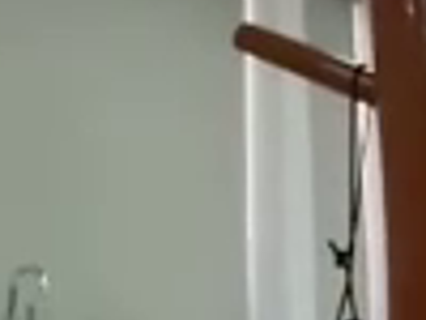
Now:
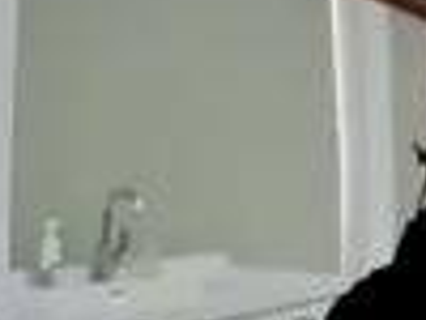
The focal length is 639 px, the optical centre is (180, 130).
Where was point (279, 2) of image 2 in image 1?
[193, 74]
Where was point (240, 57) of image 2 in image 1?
[156, 127]
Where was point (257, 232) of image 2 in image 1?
[169, 310]
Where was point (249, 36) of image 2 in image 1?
[165, 105]
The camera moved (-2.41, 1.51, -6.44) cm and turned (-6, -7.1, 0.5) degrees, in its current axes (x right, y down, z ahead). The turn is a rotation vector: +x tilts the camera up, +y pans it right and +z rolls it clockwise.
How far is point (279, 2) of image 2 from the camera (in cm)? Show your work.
Same point in image 1: (193, 74)
Lens distortion: small
Corrected for the turn = (193, 74) rotated by (6, 7.1, -0.5) degrees = (273, 4)
Shift in x = 273 - 279 = -6 px, too small to triangulate
Estimated depth ≈ 239.6 cm
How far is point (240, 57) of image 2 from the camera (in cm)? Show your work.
Same point in image 1: (156, 127)
Lens distortion: small
Corrected for the turn = (156, 127) rotated by (6, 7.1, -0.5) degrees = (235, 59)
Shift in x = 235 - 240 = -5 px, too small to triangulate
Estimated depth ≈ 223.9 cm
